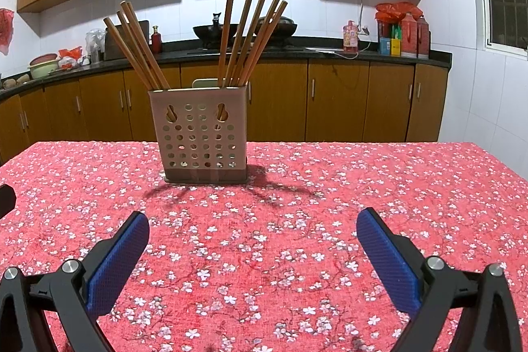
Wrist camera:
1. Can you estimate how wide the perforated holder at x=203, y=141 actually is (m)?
About 0.127 m, judging by the image.
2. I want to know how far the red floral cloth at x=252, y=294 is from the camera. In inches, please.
It's 7.4 in away.
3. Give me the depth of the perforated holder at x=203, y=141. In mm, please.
The perforated holder at x=203, y=141 sits about 338 mm away.
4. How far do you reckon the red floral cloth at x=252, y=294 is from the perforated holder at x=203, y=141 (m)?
It comes to 0.211 m.
